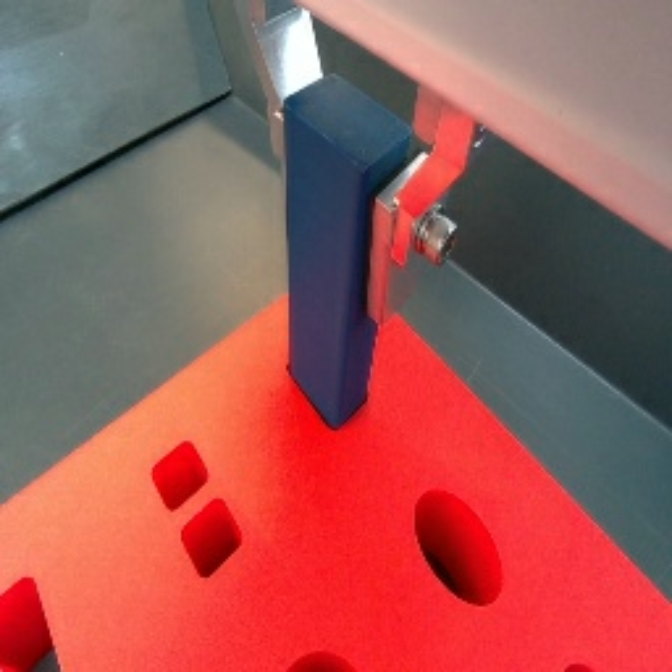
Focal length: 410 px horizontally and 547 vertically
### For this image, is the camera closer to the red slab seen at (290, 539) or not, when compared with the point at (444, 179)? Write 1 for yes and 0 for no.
0

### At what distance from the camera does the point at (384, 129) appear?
approximately 11 cm

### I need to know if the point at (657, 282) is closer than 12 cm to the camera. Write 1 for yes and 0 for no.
0

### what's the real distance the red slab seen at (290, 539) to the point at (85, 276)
approximately 22 cm

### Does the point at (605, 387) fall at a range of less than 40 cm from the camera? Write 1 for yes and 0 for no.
1

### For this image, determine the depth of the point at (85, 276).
approximately 29 cm

